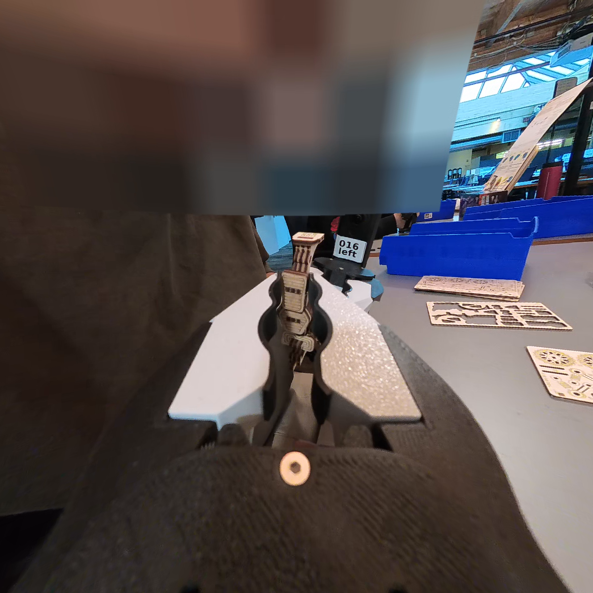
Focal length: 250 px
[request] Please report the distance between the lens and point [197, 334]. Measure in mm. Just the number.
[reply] 89
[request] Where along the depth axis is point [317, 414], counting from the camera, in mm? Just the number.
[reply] 262
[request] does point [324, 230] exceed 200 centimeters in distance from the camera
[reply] no
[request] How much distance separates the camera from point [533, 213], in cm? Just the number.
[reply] 73.1
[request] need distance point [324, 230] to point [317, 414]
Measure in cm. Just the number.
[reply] 98.3
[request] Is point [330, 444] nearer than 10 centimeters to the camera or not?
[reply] no
